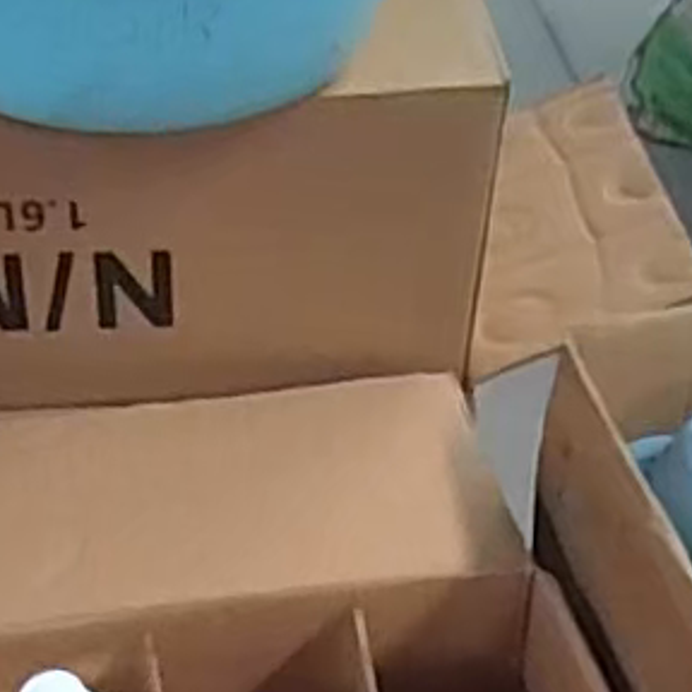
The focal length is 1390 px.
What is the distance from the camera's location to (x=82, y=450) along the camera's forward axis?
91.7 centimetres

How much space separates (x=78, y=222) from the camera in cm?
88.4

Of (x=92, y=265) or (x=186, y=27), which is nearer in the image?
(x=186, y=27)

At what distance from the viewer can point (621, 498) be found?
30.89 inches

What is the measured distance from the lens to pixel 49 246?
892 millimetres

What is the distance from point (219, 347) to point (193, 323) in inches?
0.98

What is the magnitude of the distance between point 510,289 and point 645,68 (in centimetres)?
84.7

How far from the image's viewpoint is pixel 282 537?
0.84 m

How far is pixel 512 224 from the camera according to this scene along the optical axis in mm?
1105

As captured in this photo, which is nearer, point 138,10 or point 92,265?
point 138,10

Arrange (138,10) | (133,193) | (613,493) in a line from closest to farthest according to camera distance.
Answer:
(138,10) < (613,493) < (133,193)

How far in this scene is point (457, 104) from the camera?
868 mm

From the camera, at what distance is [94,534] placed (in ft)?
2.79

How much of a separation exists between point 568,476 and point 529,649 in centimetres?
11.1

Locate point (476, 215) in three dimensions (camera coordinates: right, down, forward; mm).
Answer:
(81, -82, 906)

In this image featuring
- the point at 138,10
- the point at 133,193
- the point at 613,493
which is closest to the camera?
the point at 138,10

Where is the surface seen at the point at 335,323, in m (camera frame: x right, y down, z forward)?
(-0.008, -0.014, 0.933)

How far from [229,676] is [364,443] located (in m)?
0.18

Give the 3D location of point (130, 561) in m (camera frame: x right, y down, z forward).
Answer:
(-0.131, 0.131, 0.831)

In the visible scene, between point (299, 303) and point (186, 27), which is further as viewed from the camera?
point (299, 303)

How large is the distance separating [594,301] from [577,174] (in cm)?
15.6

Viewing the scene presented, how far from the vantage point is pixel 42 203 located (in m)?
0.88

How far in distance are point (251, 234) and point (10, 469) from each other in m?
0.22
